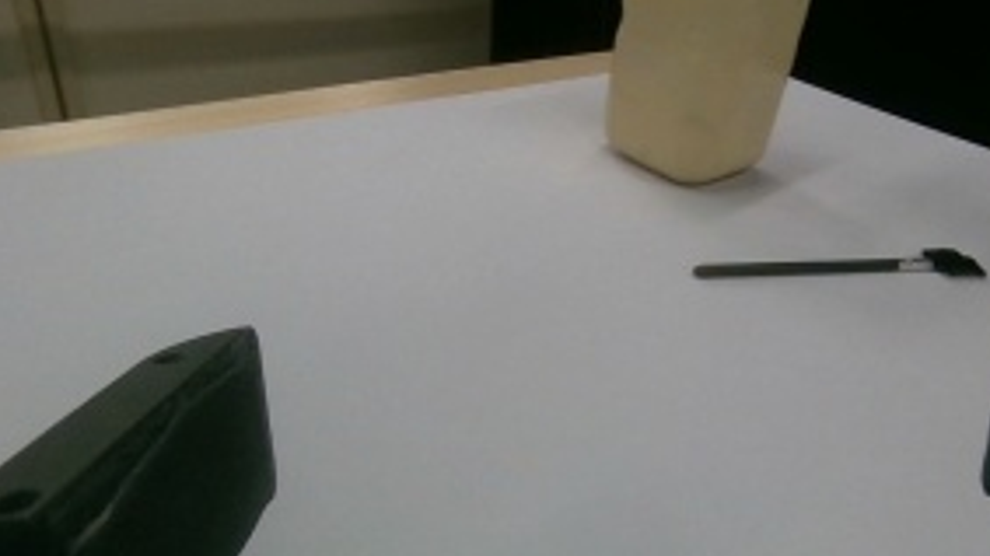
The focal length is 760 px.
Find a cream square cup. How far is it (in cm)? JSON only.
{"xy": [708, 33], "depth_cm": 38.8}
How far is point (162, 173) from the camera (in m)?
0.373
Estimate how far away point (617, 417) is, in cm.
26.3
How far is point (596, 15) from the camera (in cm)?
131.4
